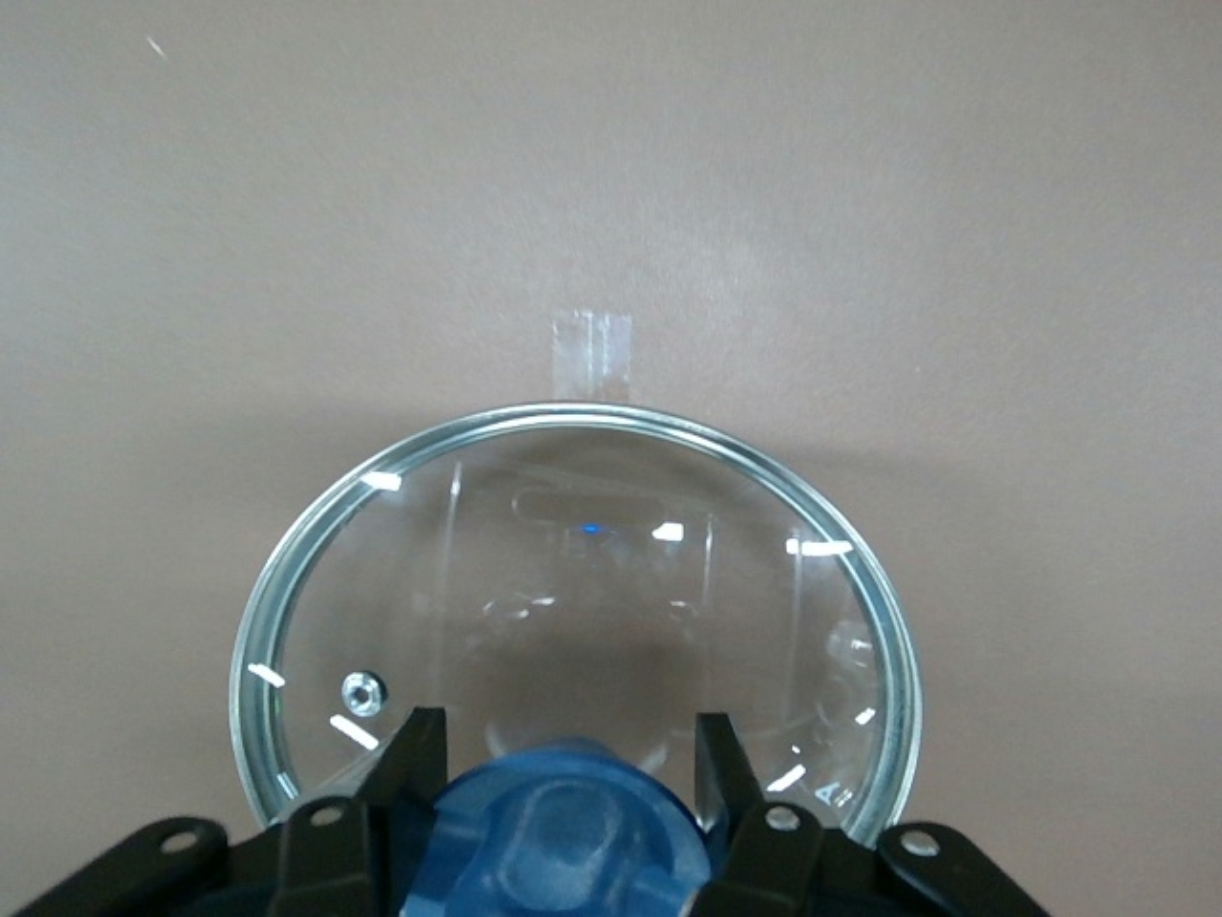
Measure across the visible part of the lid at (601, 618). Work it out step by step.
Physical size ≈ 16.9 cm
Opposite edges: (247, 607), (905, 628)
Apparent size = √((905 - 247)² + (628 - 607)²) = 658 px
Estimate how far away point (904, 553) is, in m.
0.237
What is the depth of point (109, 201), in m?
0.225
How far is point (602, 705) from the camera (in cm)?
22.6
